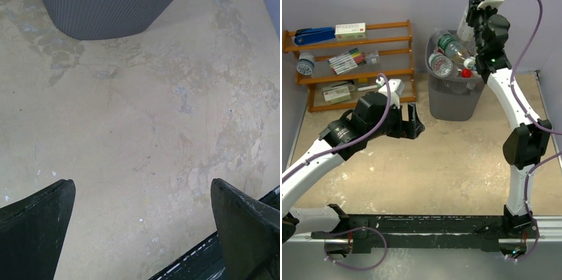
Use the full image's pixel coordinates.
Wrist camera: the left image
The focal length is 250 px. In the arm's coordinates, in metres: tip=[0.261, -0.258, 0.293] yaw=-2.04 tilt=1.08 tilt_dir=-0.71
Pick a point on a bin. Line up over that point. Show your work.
Bin: at (105, 17)
Spot straight below the gripper: (77, 186)
Gap right in the picture ≈ 0.012 m
Gap up in the picture ≈ 0.248 m
Picture right, in the arm's axes = (cos(yaw), sin(yaw)) = (cos(-2.04), sin(-2.04)) = (-0.452, -0.892)
Picture up, in the arm's axes = (-sin(yaw), cos(yaw)) = (0.892, -0.452)
Move = gap right · picture right + gap up · picture up = 0.012 · (-0.452, -0.892) + 0.248 · (0.892, -0.452) = (0.216, -0.123) m
Target = tip + move = (0.261, -0.258) + (0.216, -0.123) = (0.477, -0.381) m
Distance to move = √(0.216² + (-0.123)²) = 0.249 m
Lined up already (within 0.02 m)? 0.249 ≥ 0.02, so no
